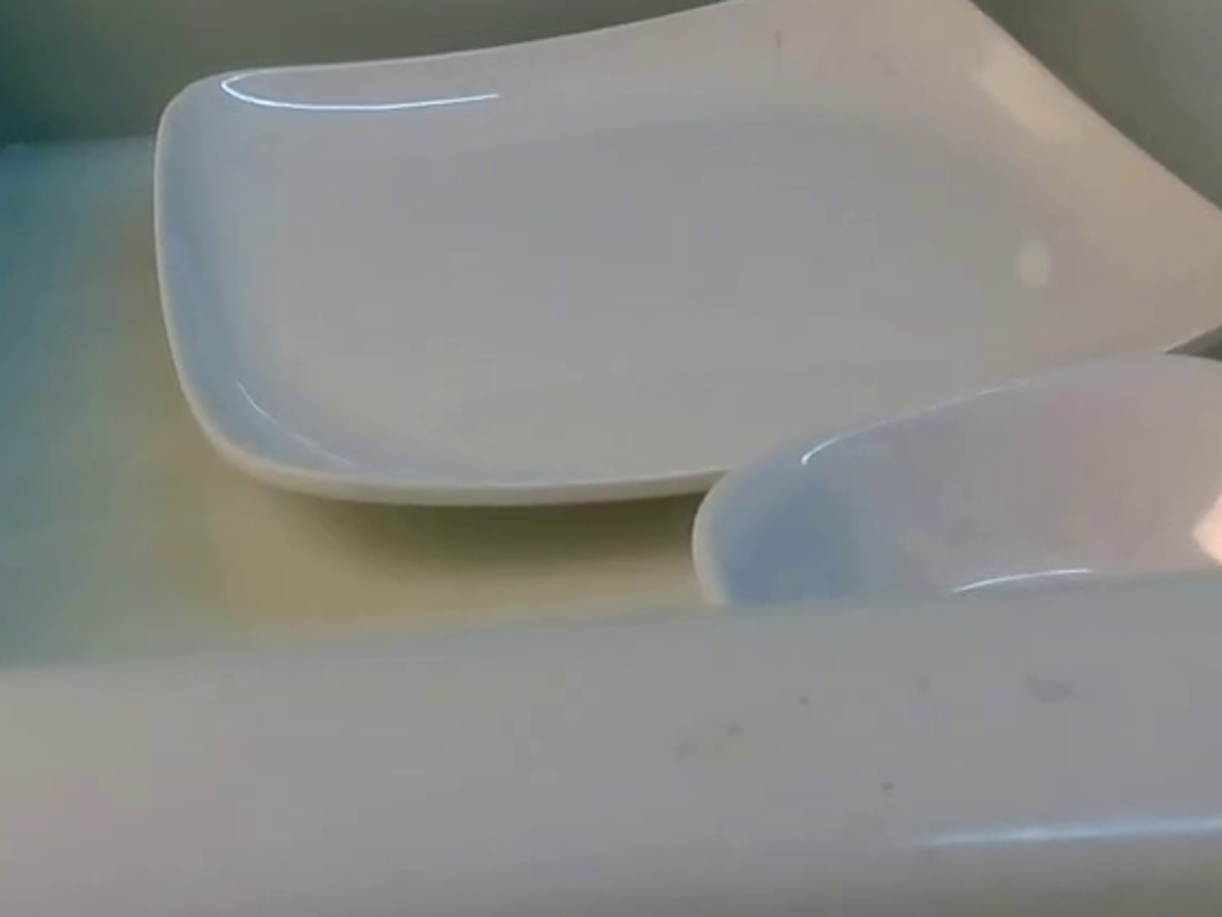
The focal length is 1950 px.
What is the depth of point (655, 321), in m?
0.466
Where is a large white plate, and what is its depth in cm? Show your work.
Location: (601, 259)
Edges: (170, 331), (1162, 167)
Size in pixels = sqrt((1162 - 170)^2 + (331 - 167)^2) = 1005 px
Actual size ≈ 24.0 cm
Distance = focal length * actual size / size in pixels = 1950 * 24.0 / 1005 = 46.6 cm
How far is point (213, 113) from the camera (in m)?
0.571
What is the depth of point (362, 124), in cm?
57.0
